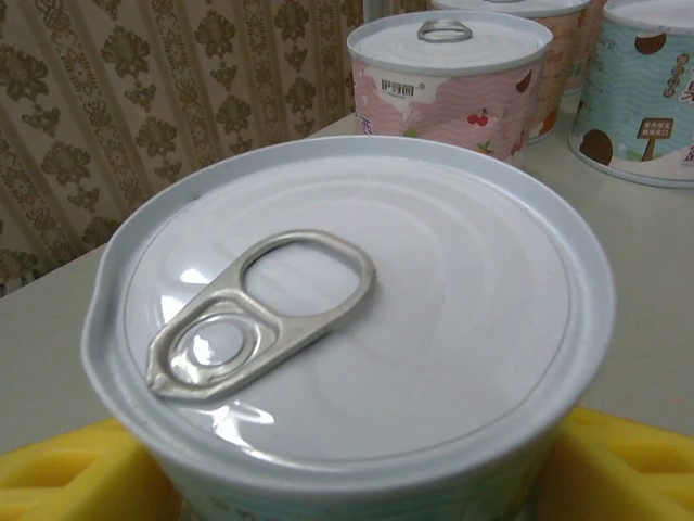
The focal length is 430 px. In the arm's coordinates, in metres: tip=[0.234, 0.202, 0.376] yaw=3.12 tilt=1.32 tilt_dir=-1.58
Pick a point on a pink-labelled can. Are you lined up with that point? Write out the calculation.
Pink-labelled can: pixel (447, 76)
Going straight down, the gripper lands at: (355, 421)
Error right in the image ≈ 0.033 m
Error up in the image ≈ 0.091 m
Image right, in the arm's axes = (cos(yaw), sin(yaw)) = (cos(3.12), sin(3.12)) = (-1.000, 0.022)
Image up, in the arm's axes = (-sin(yaw), cos(yaw)) = (-0.022, -1.000)
Move = error right · image right + error up · image up = 0.033 · (-1.000, 0.022) + 0.091 · (-0.022, -1.000) = (-0.035, -0.090) m
Goal = tip + move = (0.234, 0.202) + (-0.035, -0.090) = (0.199, 0.112) m
Distance to move = √((-0.035)² + (-0.090)²) = 0.097 m
Lined up (within 0.02 m)? 0.097 ≥ 0.02, so no
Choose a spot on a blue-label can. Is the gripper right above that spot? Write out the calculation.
Blue-label can: pixel (632, 132)
Going straight down, the gripper lands at: (355, 421)
Error right in the image ≈ 0.122 m
Error up in the image ≈ 0.123 m
Image right, in the arm's axes = (cos(yaw), sin(yaw)) = (cos(3.12), sin(3.12)) = (-1.000, 0.022)
Image up, in the arm's axes = (-sin(yaw), cos(yaw)) = (-0.022, -1.000)
Move = error right · image right + error up · image up = 0.122 · (-1.000, 0.022) + 0.123 · (-0.022, -1.000) = (-0.125, -0.120) m
Goal = tip + move = (0.234, 0.202) + (-0.125, -0.120) = (0.109, 0.082) m
Distance to move = √((-0.125)² + (-0.120)²) = 0.173 m
Lined up (within 0.02 m)? 0.173 ≥ 0.02, so no
